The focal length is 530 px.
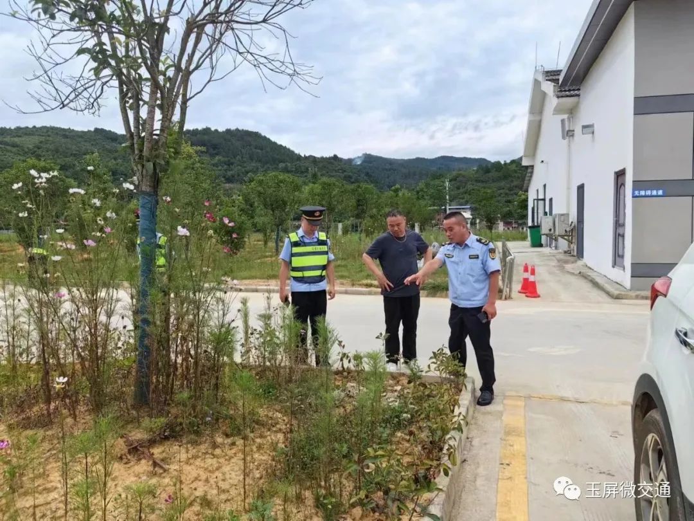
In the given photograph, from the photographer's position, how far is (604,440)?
3.87 m

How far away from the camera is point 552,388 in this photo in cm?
509

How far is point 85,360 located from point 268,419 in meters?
1.29

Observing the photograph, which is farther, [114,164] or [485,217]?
[485,217]

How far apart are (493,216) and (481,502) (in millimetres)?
49273

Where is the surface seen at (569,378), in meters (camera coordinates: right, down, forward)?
(2.26, 1.20, 5.39)

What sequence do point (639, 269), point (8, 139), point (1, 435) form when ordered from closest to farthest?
1. point (1, 435)
2. point (639, 269)
3. point (8, 139)

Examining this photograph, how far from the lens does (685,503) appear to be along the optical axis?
1842 millimetres

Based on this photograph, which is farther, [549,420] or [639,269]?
[639,269]

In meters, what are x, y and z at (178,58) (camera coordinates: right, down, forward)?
(-1.12, -1.35, 3.53)

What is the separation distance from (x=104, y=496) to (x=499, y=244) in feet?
93.4

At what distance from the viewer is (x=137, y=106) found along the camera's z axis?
362 centimetres

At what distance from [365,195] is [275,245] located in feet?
25.8

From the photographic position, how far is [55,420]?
3525 millimetres

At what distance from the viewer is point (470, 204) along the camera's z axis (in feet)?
201

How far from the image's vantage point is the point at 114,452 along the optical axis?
2.99 metres

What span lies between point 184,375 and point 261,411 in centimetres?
61

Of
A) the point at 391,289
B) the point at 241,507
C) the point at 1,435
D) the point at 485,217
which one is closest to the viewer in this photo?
the point at 241,507

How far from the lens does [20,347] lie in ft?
13.4

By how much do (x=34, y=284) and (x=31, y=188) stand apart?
2.22 feet

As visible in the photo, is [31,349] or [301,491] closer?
[301,491]

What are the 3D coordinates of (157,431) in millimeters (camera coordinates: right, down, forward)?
(-1180, 1064, 3289)

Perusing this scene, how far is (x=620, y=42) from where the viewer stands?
37.5 feet
